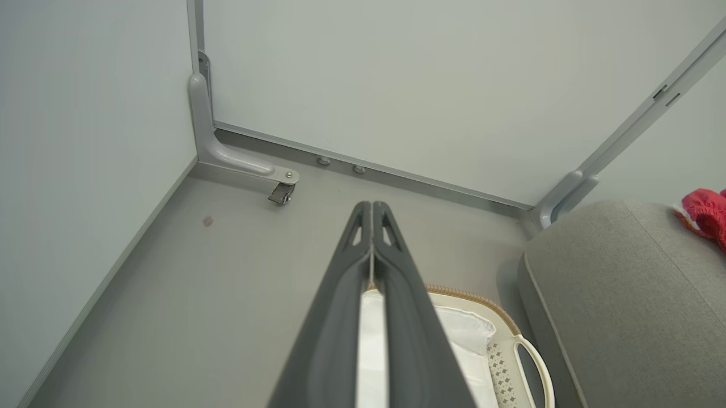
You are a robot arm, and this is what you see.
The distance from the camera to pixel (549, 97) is 60.7 centimetres.
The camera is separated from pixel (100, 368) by 35.0 centimetres.
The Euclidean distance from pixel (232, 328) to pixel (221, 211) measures 25.1 centimetres.
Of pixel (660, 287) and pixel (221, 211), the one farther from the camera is pixel (221, 211).
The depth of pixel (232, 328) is 43.9 centimetres.
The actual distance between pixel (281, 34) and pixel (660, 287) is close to 75.0 centimetres.
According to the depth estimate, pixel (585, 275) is 46.6 centimetres from the camera.
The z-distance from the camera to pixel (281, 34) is 52.3 centimetres.
